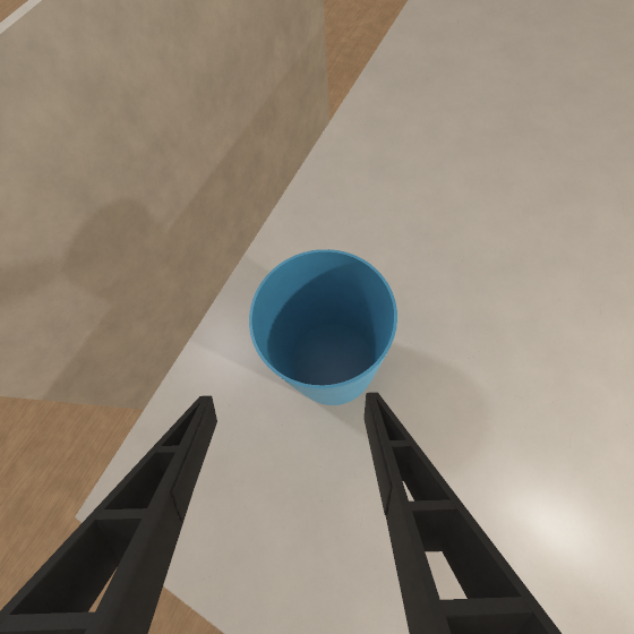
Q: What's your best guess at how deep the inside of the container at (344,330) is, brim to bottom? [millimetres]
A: 155
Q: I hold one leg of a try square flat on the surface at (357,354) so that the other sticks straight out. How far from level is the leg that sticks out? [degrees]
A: 90
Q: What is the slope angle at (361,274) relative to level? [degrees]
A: 90
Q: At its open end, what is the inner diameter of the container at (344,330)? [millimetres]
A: 94
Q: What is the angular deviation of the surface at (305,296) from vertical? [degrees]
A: 0
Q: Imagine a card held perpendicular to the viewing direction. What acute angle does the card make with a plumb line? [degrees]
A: 69
